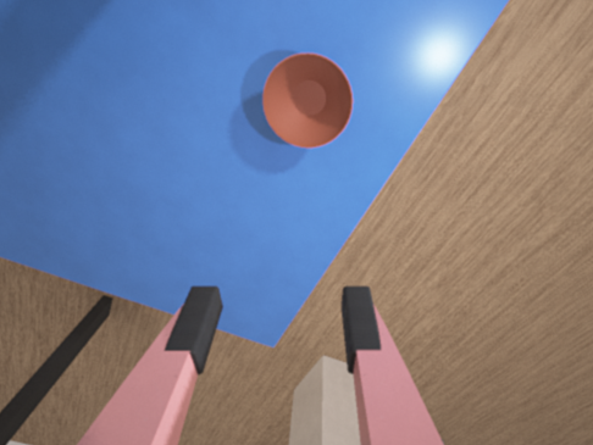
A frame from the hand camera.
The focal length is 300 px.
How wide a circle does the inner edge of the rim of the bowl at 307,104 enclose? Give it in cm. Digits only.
12
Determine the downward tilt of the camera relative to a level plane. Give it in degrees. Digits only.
58
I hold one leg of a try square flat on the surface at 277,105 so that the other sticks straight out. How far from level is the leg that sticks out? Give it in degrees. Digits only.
38
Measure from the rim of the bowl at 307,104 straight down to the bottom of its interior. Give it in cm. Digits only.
4
